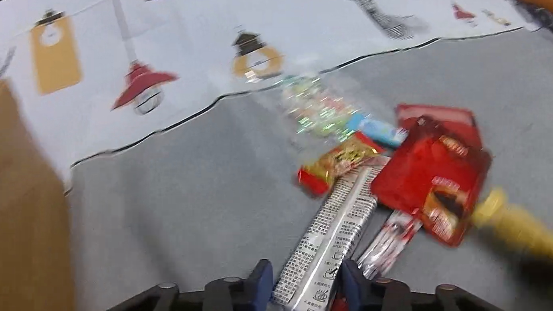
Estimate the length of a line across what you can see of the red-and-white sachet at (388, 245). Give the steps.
Real size ~ 1.9 cm
Endpoints: (376, 236), (399, 254)
Apparent size = sqrt((399 - 376)**2 + (254 - 236)**2) = 29 px
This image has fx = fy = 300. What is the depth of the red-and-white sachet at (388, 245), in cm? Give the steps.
Distance = focal length * real size / apparent size = 300 * 1.9 / 29 = 19.7 cm
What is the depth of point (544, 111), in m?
0.306
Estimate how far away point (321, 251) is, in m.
0.165
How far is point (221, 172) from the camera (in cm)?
22.7
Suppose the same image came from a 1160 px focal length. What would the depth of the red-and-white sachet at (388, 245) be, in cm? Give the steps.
Distance = focal length * real size / apparent size = 1160 * 1.9 / 29 = 76.0 cm
